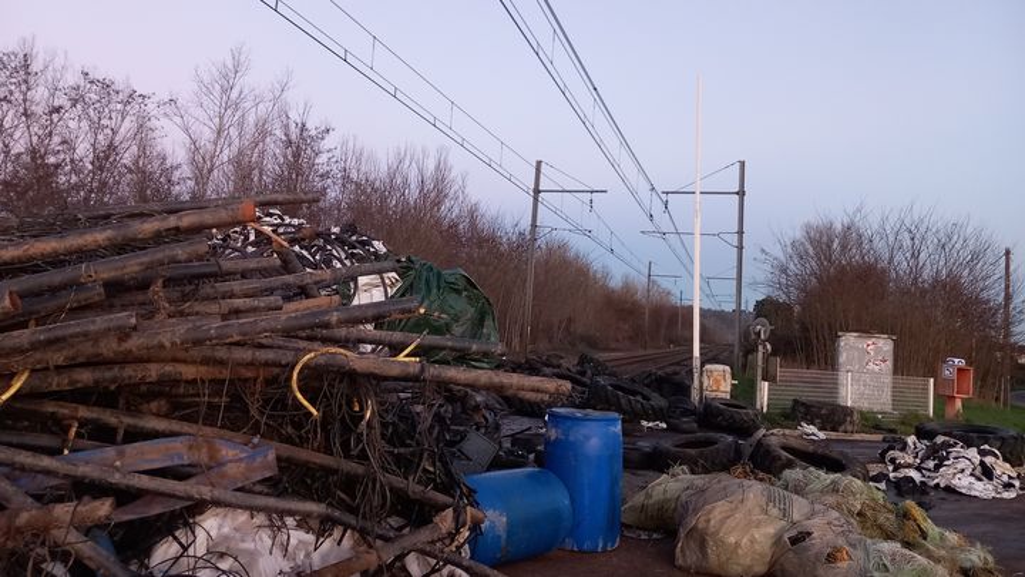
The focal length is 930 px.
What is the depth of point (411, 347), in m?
6.062
